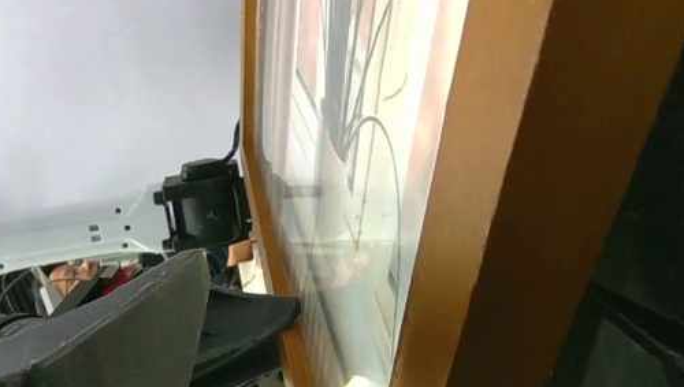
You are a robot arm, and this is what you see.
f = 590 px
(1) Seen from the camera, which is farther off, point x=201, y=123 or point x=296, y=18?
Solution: point x=201, y=123
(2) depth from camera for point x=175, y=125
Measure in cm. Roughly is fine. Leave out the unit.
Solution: 91
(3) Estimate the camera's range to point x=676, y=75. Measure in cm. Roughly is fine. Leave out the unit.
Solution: 11
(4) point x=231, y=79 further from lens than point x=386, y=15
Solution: Yes.
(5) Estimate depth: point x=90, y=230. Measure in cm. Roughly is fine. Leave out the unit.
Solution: 56
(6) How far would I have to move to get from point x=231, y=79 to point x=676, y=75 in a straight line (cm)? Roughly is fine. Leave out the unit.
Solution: 82
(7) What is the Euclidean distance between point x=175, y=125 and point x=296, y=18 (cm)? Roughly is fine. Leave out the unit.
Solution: 67
